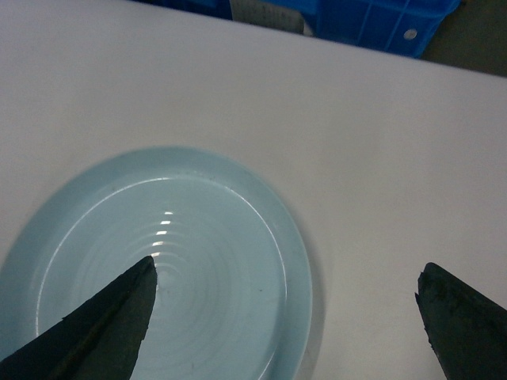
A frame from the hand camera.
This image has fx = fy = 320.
From the fingertips, how far forward (along the gripper axis) is the blue tray @ 170,270?
Approx. 73 millimetres
The blue tray @ 170,270, left of the hand or right of it?
Left
For the tool to point directly at the blue tray @ 170,270, does it move up or down in the camera picture?
Down
